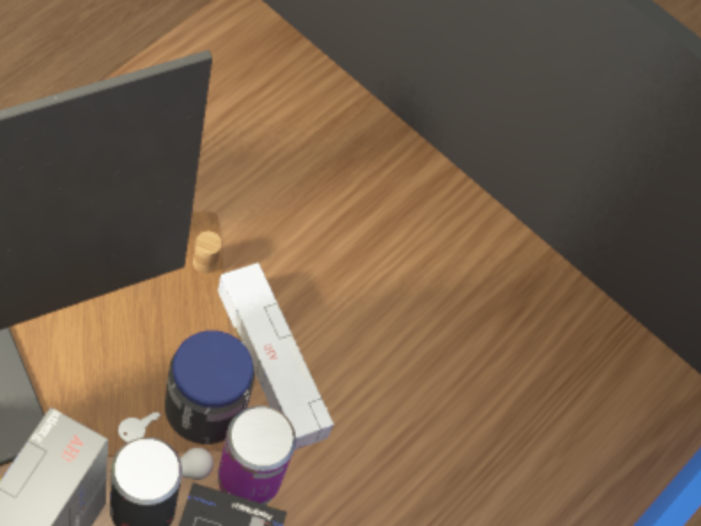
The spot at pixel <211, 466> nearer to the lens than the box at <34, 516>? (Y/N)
N
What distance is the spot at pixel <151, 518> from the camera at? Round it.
The spot at pixel <151, 518> appears at a camera distance of 4 ft.
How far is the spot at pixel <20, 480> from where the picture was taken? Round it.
The spot at pixel <20, 480> lies at roughly 4 ft from the camera.
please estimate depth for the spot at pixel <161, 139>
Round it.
The spot at pixel <161, 139> appears at a camera distance of 4 ft.
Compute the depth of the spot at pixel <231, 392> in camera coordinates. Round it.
The distance from the camera to the spot at pixel <231, 392> is 4 ft.
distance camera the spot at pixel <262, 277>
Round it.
The z-distance from the camera to the spot at pixel <262, 277> is 5 ft.
